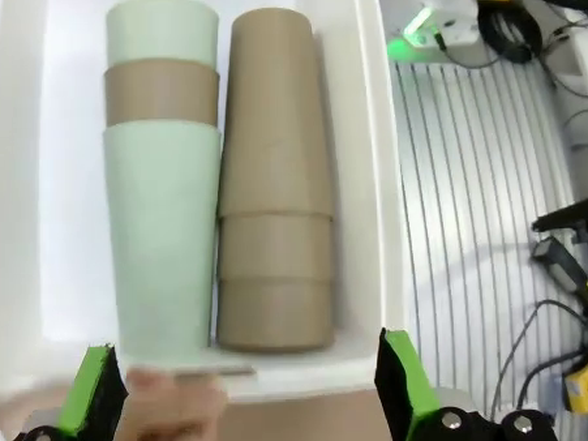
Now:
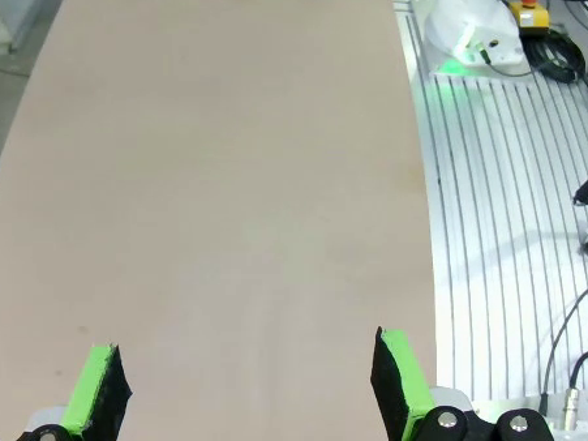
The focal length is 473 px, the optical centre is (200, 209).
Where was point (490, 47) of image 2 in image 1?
[445, 28]
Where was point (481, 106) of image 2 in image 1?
[432, 97]
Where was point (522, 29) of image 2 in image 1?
[479, 3]
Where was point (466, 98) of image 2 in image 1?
[414, 88]
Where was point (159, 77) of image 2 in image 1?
hidden
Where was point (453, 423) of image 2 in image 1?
on the gripper
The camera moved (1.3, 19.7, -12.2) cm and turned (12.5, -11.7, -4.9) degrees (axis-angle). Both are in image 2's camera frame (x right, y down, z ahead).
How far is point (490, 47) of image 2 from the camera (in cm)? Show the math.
Same point in image 1: (445, 28)
Lens distortion: too large to triangulate
Estimated depth ~ 77.1 cm
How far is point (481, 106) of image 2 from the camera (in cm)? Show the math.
Same point in image 1: (432, 97)
Lens distortion: too large to triangulate
Estimated depth ~ 76.8 cm
